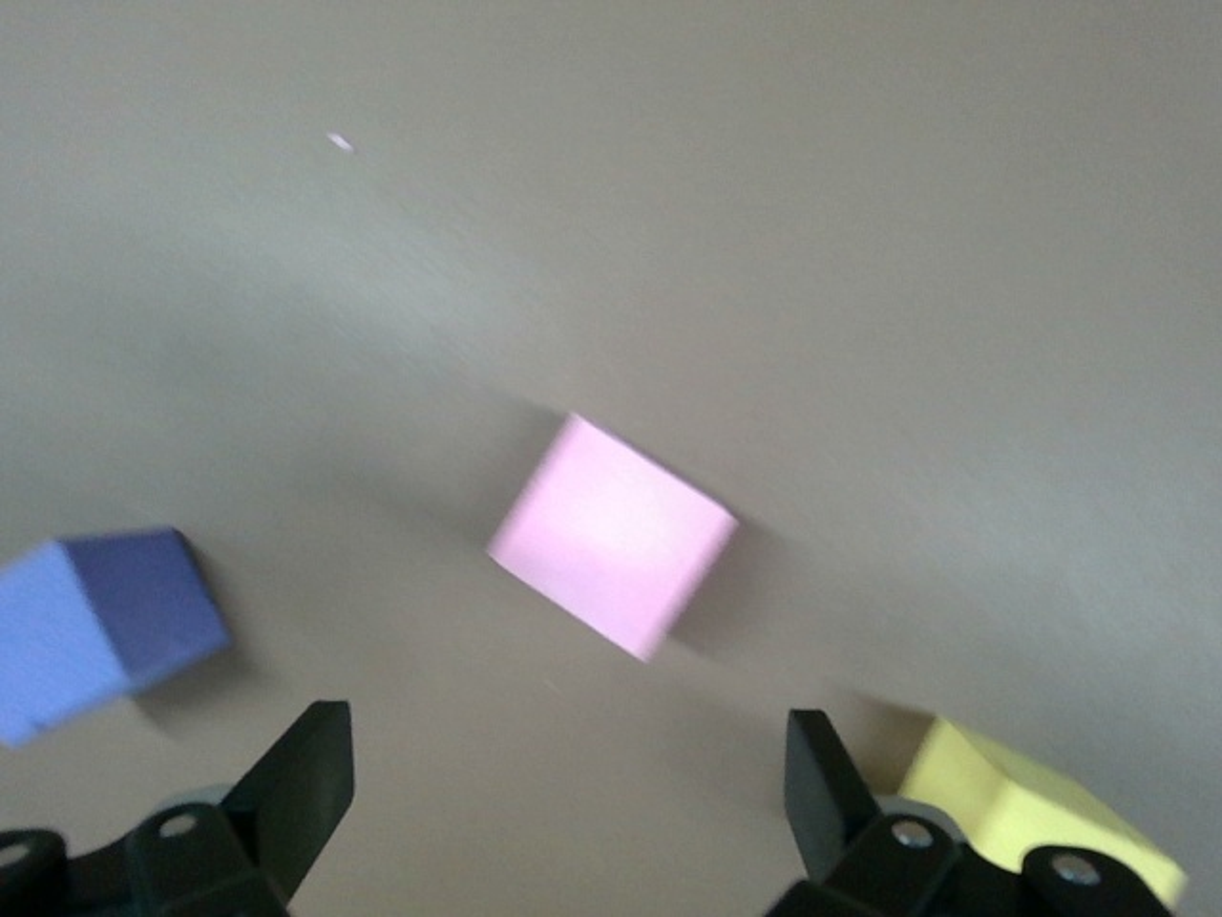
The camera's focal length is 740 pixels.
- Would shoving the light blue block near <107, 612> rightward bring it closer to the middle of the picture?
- yes
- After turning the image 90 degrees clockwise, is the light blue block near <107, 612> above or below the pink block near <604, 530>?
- above
